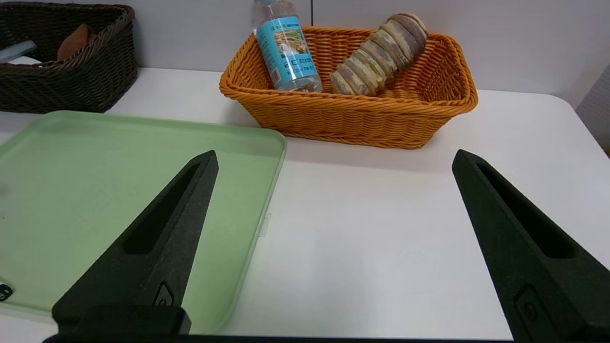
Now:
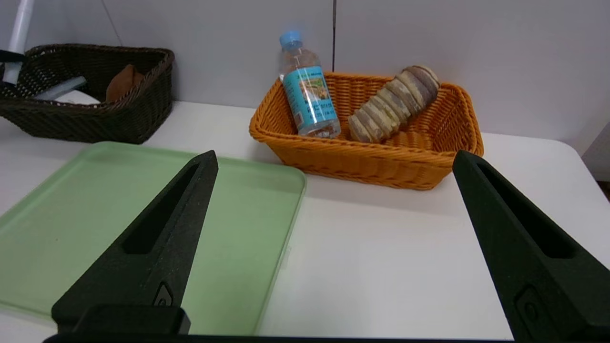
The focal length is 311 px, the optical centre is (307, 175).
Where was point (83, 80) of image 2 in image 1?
[32, 45]
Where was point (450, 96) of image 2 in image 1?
[439, 48]
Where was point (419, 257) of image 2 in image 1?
[410, 218]
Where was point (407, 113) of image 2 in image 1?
[393, 67]
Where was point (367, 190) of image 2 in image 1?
[353, 152]
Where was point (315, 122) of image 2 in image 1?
[294, 78]
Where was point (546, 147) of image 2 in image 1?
[539, 102]
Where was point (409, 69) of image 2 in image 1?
[395, 18]
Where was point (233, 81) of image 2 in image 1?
[203, 41]
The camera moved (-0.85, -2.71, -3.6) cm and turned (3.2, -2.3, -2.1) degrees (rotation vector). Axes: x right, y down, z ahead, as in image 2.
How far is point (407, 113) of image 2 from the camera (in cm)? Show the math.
In image 1: (393, 67)
Lens distortion: small
Corrected for the turn = (393, 67) rotated by (-3.2, 2.3, 2.1) degrees = (409, 88)
Shift in y = 88 − 113 = -25 px
Pixels from centre = 88 − 175 = -87 px
Depth = (focal length × move down − pixels from centre × move ahead) / shift = (311 × (-2.71) − (-87) × (-3.6)) / (-25) = (-842.81 − 313.2) / (-25) = -1156.01 / (-25) = 46.2 cm
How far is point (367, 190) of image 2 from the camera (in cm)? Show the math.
In image 1: (353, 152)
Lens distortion: small
Corrected for the turn = (353, 152) rotated by (-3.2, 2.3, 2.1) degrees = (366, 171)
Shift in y = 171 − 190 = -19 px
Pixels from centre = 171 − 175 = -4 px
Depth = (focal length × move down − pixels from centre × move ahead) / shift = (311 × (-2.71) − (-4) × (-3.6)) / (-19) = (-842.81 − 14.4) / (-19) = -857.21 / (-19) = 45.1 cm
